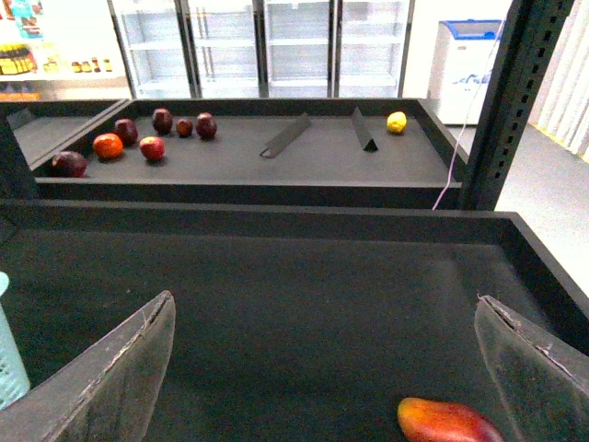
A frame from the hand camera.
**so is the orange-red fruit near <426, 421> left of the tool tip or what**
No.

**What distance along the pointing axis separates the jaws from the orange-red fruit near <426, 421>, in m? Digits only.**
0.185

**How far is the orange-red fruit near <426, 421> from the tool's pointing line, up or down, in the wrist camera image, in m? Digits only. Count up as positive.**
-0.353

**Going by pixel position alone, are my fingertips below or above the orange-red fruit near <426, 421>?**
Above.

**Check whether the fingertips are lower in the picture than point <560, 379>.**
No.

